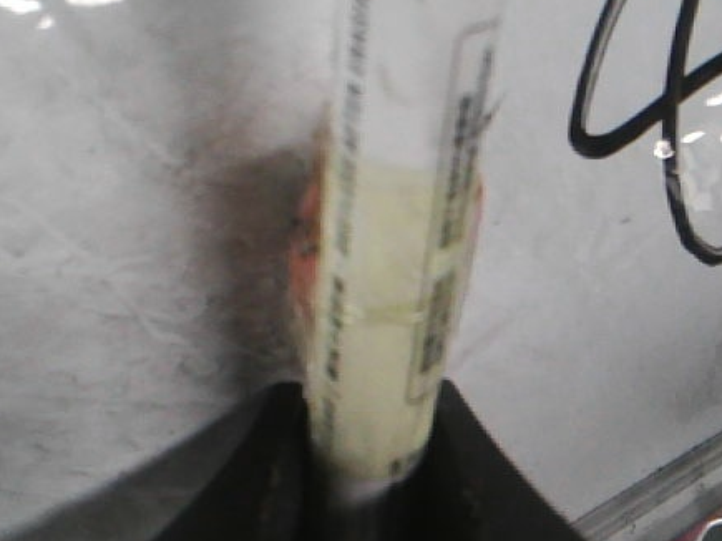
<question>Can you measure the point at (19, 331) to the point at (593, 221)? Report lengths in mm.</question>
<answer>102mm</answer>
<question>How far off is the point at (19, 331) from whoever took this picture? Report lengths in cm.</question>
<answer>10.3cm</answer>
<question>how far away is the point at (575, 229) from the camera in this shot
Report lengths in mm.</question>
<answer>153mm</answer>
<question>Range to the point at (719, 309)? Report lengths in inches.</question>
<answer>7.5in</answer>
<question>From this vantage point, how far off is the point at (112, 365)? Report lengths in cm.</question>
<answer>11.1cm</answer>
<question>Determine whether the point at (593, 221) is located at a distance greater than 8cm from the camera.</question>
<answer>yes</answer>
